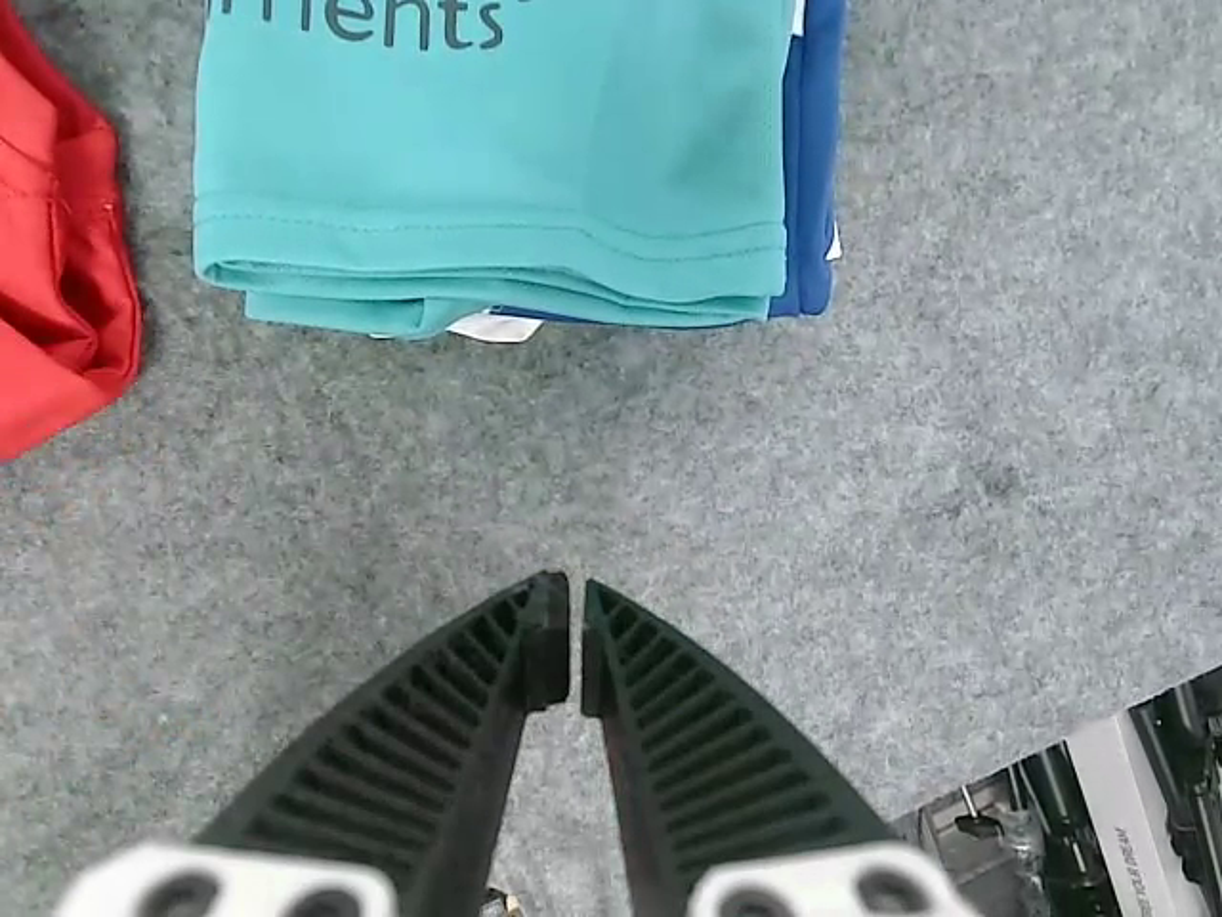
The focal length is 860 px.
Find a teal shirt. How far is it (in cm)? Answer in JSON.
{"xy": [499, 155], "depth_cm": 21.3}
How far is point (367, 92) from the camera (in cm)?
21.2
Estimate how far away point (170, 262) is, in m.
0.249
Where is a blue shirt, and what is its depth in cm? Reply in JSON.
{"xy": [820, 155], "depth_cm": 22.2}
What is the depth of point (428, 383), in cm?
26.5
